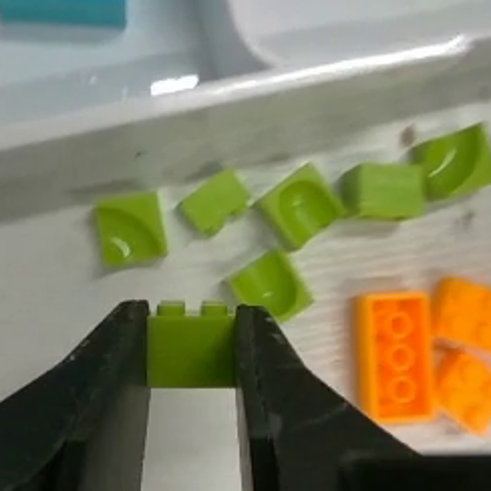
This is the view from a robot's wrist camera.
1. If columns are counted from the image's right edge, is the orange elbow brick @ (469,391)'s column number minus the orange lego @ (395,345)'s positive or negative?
Negative.
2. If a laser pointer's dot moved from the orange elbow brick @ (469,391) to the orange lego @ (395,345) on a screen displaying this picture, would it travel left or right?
Left.
